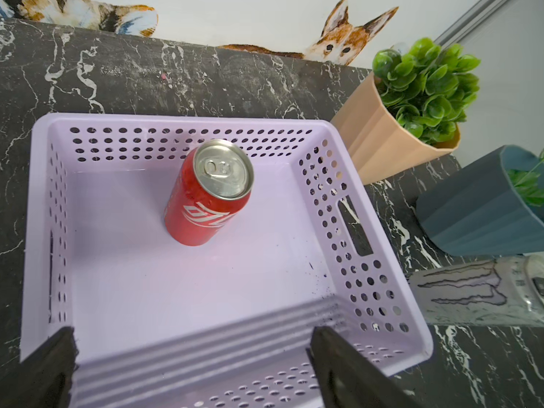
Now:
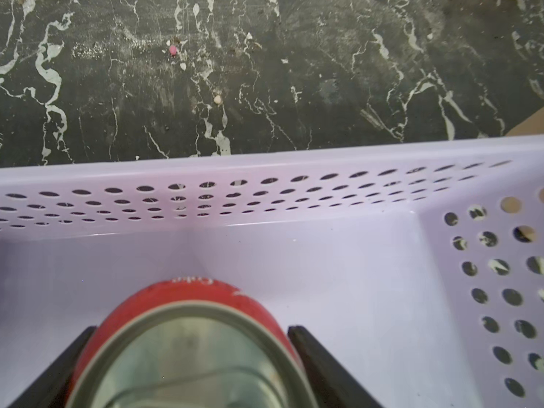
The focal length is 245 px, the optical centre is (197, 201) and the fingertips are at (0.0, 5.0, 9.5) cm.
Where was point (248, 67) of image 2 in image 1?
[206, 90]
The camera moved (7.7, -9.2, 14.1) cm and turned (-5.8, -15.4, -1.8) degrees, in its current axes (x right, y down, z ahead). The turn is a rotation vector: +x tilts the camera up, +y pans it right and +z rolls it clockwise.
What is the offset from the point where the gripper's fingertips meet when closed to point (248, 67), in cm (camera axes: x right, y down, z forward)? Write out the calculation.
Same point in image 1: (206, 90)
Lens distortion: small
Corrected for the turn = (206, 90) rotated by (5.8, 15.4, 1.8) degrees = (281, 53)
Shift in x = 281 - 248 = 33 px
Pixels from centre = 281 - 197 = 84 px
Depth = (focal length * move right - pixels from centre * move ahead) / shift = (245 * 7.7 - 84 * 14.1) / 33 = (1886.5 - 1184.4) / 33 = 702.1 / 33 = 21.3 cm
Right of the camera ~ 4.5 cm
Down from the camera ~ -10.9 cm
From the fingertips = (right, down, depth) - fingertips = (4.5, -10.9, 21.3) - (0.0, 5.0, 9.5) = (4.5, -15.9, 11.8) cm
Between the fingers? no
